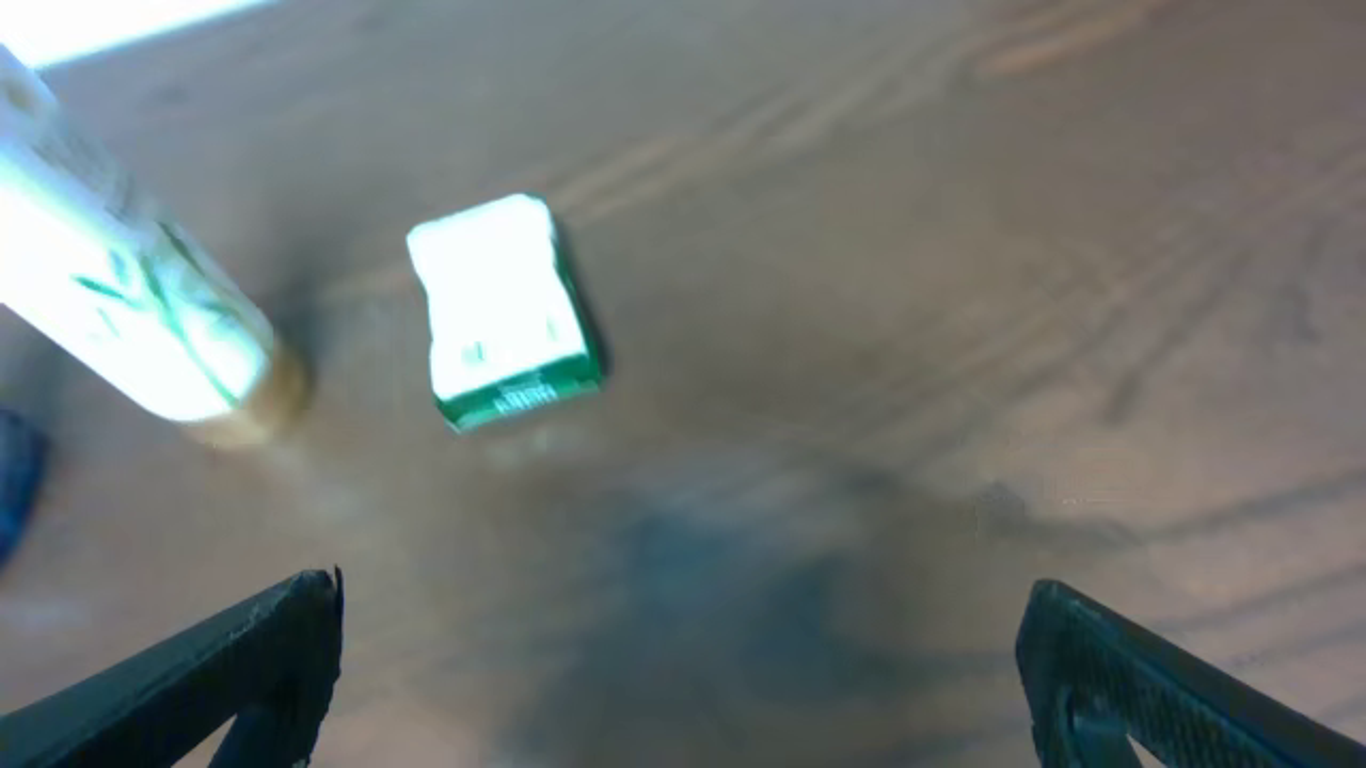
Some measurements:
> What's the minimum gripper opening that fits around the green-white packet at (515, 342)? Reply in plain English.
To grasp the green-white packet at (515, 342), the gripper must open about 5.3 centimetres.
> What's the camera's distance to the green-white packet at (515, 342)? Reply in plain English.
The depth of the green-white packet at (515, 342) is 23.9 centimetres.
